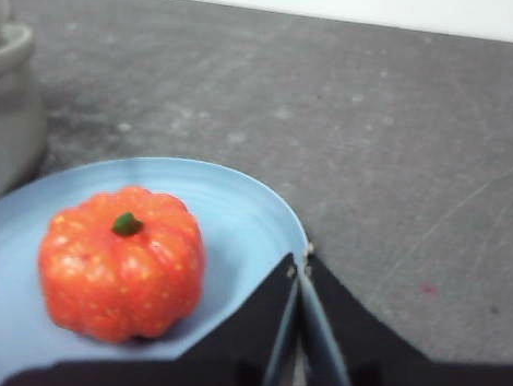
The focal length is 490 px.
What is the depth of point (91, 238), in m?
0.233
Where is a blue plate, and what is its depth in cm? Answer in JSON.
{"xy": [1, 332], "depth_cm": 25.0}
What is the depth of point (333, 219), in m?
0.348
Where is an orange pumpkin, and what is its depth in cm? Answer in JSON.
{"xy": [120, 254], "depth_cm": 22.8}
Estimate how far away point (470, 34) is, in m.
0.721
